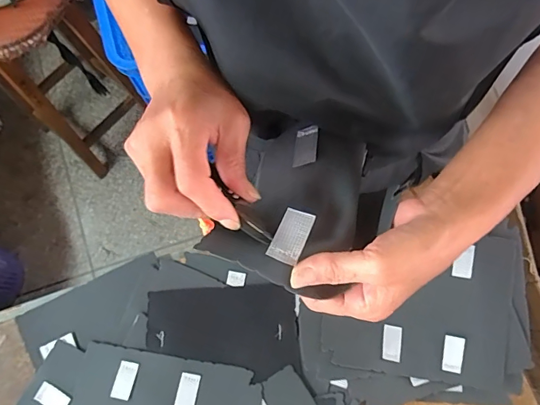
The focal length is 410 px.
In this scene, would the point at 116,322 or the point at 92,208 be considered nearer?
the point at 116,322

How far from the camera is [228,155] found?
26.4 centimetres

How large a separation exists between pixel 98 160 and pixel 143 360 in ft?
3.44

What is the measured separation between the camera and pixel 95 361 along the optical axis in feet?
1.49

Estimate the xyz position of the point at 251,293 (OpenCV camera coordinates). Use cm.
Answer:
(-2.0, 10.5, 46.6)

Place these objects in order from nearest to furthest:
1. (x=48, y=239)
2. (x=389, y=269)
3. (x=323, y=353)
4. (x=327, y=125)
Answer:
1. (x=389, y=269)
2. (x=327, y=125)
3. (x=323, y=353)
4. (x=48, y=239)

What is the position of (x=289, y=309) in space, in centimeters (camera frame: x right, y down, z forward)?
(2.2, 12.0, 45.3)

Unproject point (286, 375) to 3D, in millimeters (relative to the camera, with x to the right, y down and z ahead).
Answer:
(18, 185, 427)

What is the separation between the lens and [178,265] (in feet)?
1.57

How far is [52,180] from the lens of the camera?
4.526ft

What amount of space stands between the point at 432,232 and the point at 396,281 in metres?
0.04

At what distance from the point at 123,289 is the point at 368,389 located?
29.1 centimetres

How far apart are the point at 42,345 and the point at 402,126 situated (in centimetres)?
43.9

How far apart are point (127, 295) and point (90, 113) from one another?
112.2cm

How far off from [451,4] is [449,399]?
0.41m

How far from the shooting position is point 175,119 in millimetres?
237

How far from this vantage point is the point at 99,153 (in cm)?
136.9

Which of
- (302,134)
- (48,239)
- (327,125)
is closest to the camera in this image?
(327,125)

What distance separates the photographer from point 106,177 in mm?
1392

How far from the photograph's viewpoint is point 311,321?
0.44 m

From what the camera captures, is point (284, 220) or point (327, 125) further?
point (327, 125)

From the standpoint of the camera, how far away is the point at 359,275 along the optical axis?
231mm
